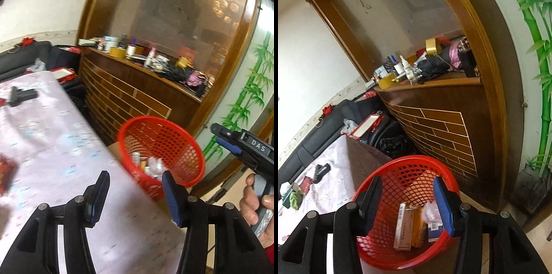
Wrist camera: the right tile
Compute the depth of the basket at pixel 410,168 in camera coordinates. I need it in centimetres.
around 27.1 cm
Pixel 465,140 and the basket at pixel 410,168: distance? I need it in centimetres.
around 29.4 cm
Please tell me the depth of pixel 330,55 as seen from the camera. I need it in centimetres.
around 129.4 cm
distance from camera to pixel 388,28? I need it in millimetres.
around 595 mm
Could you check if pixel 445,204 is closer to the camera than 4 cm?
no
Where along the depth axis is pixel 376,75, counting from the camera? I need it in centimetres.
around 85.8 cm
